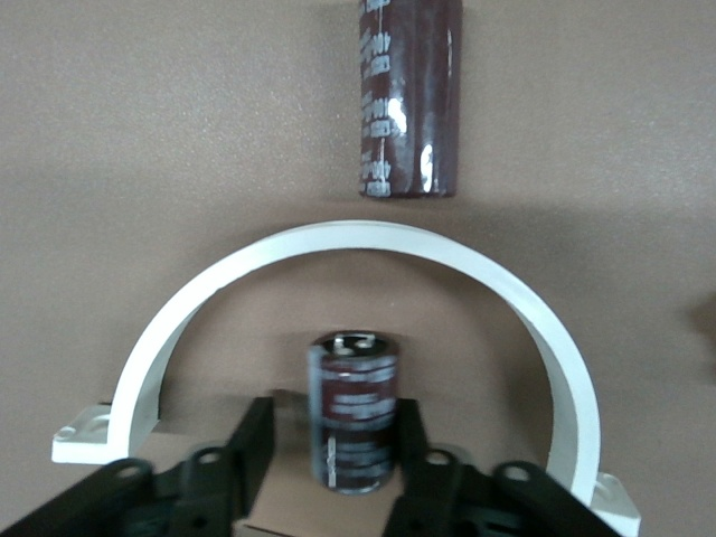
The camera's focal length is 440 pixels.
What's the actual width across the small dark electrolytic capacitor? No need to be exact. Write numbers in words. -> Three centimetres.
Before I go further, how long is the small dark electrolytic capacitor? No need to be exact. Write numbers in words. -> Five centimetres.
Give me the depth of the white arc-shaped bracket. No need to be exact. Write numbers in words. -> Thirteen centimetres.
